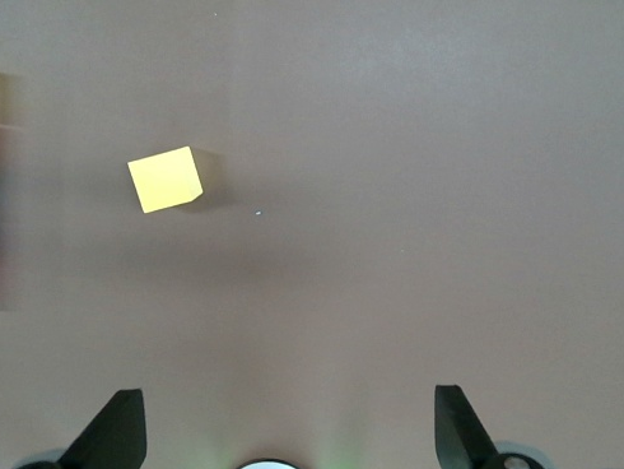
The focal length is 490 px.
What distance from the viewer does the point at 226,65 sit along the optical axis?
599 mm

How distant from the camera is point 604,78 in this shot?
1.940ft

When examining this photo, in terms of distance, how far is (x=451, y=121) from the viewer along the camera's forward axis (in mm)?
610

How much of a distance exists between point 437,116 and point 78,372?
1.992ft

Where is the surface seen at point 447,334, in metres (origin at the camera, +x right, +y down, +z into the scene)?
(0.188, 0.138, 0.684)

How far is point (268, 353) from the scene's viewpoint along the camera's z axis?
2.289 feet

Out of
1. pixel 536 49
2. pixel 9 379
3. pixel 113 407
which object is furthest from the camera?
pixel 9 379

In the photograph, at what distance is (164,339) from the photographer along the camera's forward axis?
0.696m

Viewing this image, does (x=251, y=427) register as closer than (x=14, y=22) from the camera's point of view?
No

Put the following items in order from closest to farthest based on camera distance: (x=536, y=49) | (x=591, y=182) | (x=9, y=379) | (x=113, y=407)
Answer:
(x=113, y=407) < (x=536, y=49) < (x=591, y=182) < (x=9, y=379)

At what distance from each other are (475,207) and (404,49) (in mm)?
221

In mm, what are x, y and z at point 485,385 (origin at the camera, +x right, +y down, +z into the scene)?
(248, 215, 703)

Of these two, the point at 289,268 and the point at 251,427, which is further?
the point at 251,427

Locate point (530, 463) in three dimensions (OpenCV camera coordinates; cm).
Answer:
(4.6, 4.8, 10.4)

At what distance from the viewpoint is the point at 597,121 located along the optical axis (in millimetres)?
605

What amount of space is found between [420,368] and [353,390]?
0.330ft

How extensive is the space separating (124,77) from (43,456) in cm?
56.9

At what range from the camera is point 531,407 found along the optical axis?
0.711 m

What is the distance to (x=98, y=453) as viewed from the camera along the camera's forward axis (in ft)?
0.397

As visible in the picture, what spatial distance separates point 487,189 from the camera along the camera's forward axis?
2.068 feet

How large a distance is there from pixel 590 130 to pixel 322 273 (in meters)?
0.388

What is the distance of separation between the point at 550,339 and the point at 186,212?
52.9cm

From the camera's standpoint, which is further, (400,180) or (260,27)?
(400,180)
